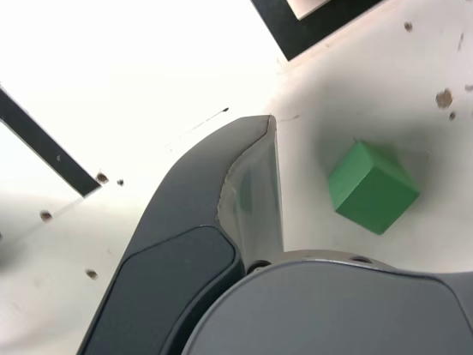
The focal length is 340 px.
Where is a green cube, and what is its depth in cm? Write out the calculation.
Position in the image: (372, 189)
Edges: (340, 164), (401, 214)
Span in the image = √((401 − 340)² + (214 − 164)²) = 79 px
Real span ≈ 5.2 cm
Depth = focal length × real span / span in the image = 340 × 5.2 / 79 = 22.4 cm
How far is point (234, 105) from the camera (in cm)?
22.6
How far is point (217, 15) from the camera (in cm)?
20.1
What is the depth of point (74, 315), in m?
0.319
